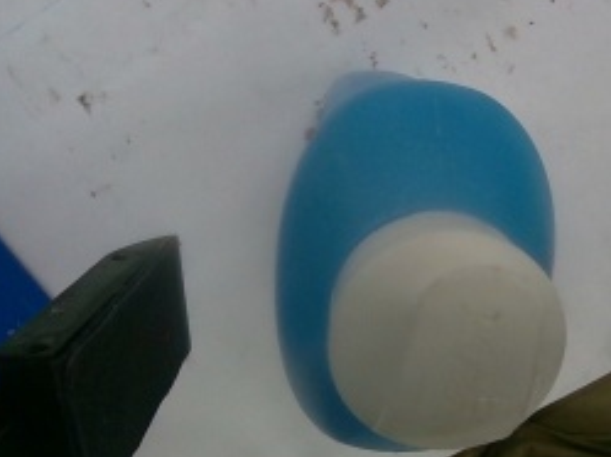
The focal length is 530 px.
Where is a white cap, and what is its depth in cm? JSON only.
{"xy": [447, 320], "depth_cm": 6.2}
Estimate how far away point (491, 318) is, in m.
0.062
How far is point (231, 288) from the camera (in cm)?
26.7
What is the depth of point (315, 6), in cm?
23.4
